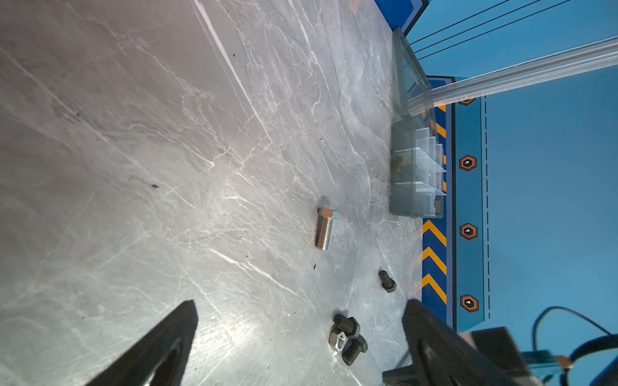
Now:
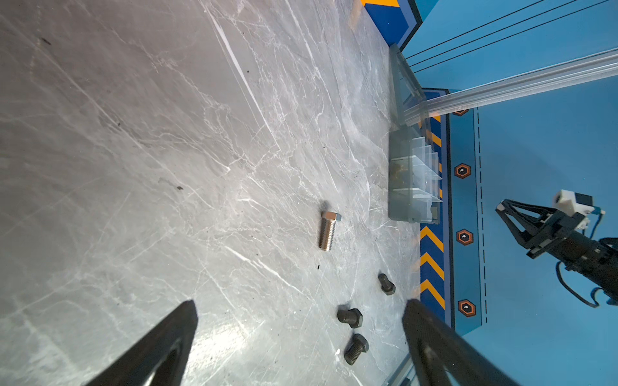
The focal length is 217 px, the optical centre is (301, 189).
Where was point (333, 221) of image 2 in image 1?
[330, 218]
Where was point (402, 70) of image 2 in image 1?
[406, 56]
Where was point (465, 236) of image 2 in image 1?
[469, 231]
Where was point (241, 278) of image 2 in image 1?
[228, 282]
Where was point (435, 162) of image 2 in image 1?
[440, 154]
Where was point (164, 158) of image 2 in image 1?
[136, 152]
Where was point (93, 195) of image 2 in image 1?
[48, 196]
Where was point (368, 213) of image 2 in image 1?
[368, 208]
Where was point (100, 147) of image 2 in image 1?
[55, 141]
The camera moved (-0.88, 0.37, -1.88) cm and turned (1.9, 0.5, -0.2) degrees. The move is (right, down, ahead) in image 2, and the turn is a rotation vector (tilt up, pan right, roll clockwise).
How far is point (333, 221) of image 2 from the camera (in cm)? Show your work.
Same point in image 1: (330, 218)
Lens distortion: small
Without the rotation = (330, 218) rotated by (-1.9, -0.5, 0.2) degrees = (328, 225)
Shift in x = 328 - 333 = -5 px, too small to triangulate
Depth by eye ≈ 29.4 cm
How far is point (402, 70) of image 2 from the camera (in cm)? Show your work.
Same point in image 1: (406, 56)
Lens distortion: small, but non-square pixels can throw off triangulation
Depth by eye ≈ 55.5 cm
